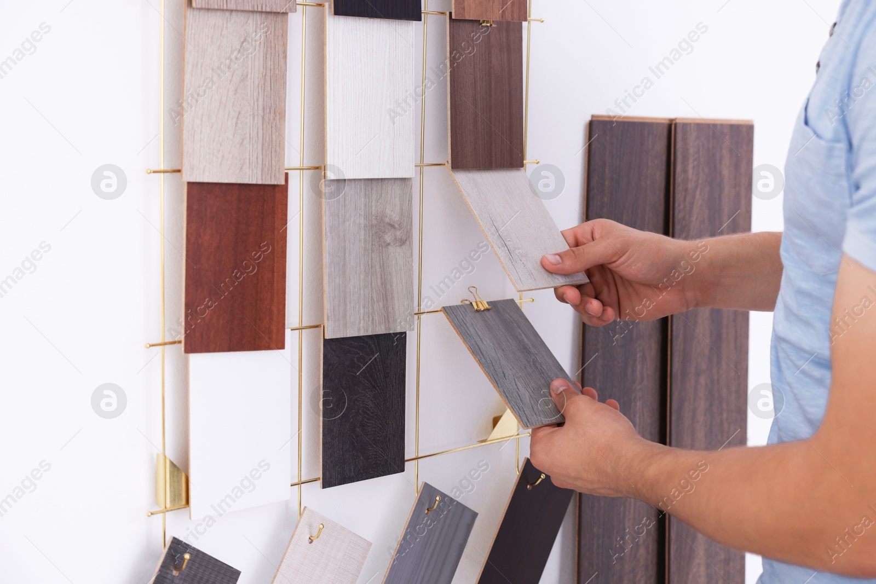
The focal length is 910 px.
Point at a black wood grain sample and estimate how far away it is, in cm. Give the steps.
Location: (363, 407)
Endpoints: (355, 481), (369, 335)
Apparent size = sqrt((369 - 355)^2 + (481 - 335)^2) = 147 px
Actual size ≈ 15.1 cm
Distance from the camera = focal length * actual size / apparent size = 910 * 15.1 / 147 = 93.5 cm
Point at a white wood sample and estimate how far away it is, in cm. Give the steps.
Location: (239, 429)
Endpoints: (229, 512), (248, 352)
Apparent size = sqrt((248 - 229)^2 + (512 - 352)^2) = 161 px
Actual size ≈ 15.5 cm
Distance from the camera = focal length * actual size / apparent size = 910 * 15.5 / 161 = 87.6 cm
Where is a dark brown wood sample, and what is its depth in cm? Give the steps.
Location: (236, 267)
Endpoints: (232, 350), (239, 185)
Apparent size = sqrt((239 - 232)^2 + (350 - 185)^2) = 165 px
Actual size ≈ 15.4 cm
Distance from the camera = focal length * actual size / apparent size = 910 * 15.4 / 165 = 84.9 cm
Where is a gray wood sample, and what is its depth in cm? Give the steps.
Location: (234, 97)
Endpoints: (232, 181), (234, 11)
Apparent size = sqrt((234 - 232)^2 + (181 - 11)^2) = 170 px
Actual size ≈ 15.5 cm
Distance from the camera = focal length * actual size / apparent size = 910 * 15.5 / 170 = 83.0 cm
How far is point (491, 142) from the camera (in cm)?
96.4
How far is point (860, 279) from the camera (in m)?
0.56
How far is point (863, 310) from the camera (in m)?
0.56
